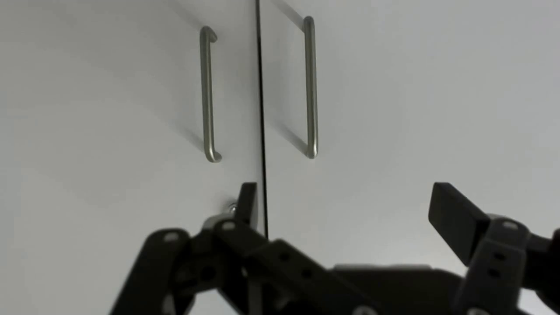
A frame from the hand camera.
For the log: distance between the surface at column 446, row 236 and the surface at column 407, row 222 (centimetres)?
13.7 centimetres
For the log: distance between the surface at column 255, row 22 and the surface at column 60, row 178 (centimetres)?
22.7 centimetres
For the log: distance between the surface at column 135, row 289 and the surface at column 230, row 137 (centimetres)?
20.5 centimetres
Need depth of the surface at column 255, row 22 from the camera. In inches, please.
11.0 inches
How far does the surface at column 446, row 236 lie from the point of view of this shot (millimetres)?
144 millimetres
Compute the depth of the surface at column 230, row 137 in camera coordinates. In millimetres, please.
283 millimetres
